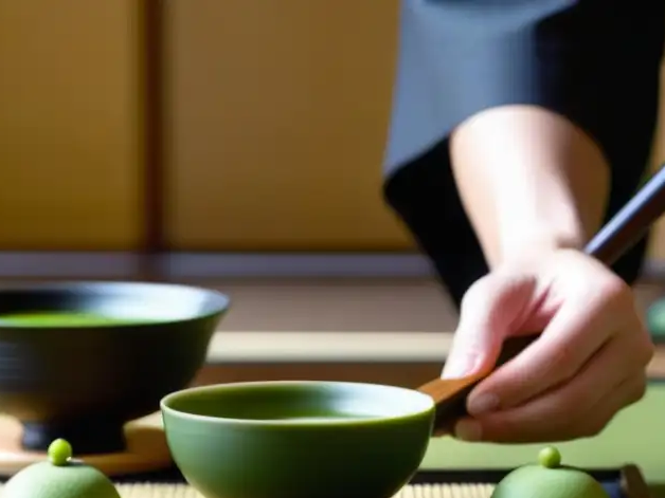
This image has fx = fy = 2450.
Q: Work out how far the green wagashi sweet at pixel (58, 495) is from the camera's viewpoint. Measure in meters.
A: 1.13 m
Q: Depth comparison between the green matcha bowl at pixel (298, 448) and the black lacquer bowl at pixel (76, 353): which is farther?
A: the black lacquer bowl
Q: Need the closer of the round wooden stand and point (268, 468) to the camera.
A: point (268, 468)
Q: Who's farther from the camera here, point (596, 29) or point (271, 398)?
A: point (596, 29)
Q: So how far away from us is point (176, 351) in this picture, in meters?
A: 1.32 m
